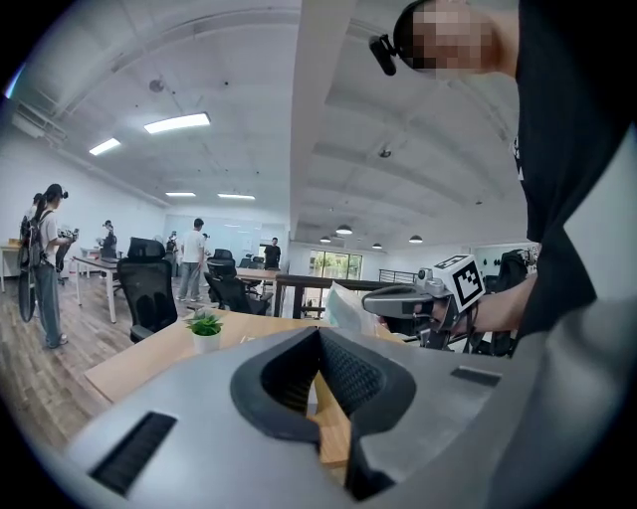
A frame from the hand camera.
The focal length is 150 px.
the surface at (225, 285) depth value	1.36 m
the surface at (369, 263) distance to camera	6.96 m
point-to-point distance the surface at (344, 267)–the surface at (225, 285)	5.88 m
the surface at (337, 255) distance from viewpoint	6.85 m
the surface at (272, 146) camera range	3.11 m
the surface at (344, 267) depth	6.83 m
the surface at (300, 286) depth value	1.10 m
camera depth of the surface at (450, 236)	4.96 m
